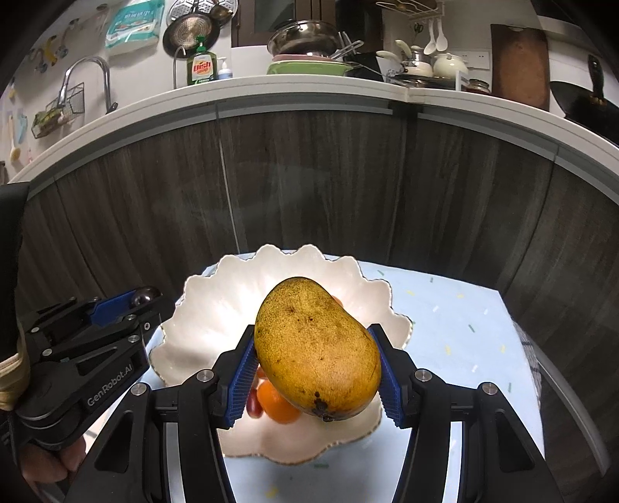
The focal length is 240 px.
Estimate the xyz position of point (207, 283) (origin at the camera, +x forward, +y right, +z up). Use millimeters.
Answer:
(304, -145, -23)

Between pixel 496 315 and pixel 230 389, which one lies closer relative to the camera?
pixel 230 389

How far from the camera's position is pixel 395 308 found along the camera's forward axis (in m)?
0.340

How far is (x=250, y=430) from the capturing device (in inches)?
7.58

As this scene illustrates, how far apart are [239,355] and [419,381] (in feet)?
0.227

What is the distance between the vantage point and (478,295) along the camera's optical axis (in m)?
0.344

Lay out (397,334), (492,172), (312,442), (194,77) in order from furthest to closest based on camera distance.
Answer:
(194,77) > (492,172) > (397,334) > (312,442)

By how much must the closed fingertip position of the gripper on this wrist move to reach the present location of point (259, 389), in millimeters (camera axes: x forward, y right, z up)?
(73, -52, -80)

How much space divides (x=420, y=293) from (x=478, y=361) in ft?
0.494

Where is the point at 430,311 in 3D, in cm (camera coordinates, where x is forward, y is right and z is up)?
(33.1, 18.0, -6.9)

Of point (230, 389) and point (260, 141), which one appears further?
point (260, 141)

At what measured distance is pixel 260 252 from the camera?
34.3 centimetres

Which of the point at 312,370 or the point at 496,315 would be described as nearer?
the point at 312,370

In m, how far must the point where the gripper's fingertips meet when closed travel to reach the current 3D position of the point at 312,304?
0.031

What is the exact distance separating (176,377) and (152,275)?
37.4cm

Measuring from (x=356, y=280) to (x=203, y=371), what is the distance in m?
0.257

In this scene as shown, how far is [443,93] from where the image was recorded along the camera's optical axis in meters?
0.335

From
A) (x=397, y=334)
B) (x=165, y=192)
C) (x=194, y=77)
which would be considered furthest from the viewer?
(x=194, y=77)

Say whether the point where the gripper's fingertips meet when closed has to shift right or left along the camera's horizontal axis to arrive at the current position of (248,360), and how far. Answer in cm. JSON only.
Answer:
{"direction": "left", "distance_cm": 2.8}

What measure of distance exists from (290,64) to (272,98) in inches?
13.62

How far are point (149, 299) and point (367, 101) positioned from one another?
0.547 m

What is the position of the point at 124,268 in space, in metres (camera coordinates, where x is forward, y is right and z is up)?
(0.434, -0.443, -0.005)

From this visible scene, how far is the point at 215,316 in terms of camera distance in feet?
0.989

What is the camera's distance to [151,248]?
44.1cm

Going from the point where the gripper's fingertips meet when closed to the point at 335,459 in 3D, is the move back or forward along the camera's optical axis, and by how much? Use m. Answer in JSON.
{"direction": "forward", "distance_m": 0.051}

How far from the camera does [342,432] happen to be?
16.9 cm

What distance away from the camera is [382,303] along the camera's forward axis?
279mm
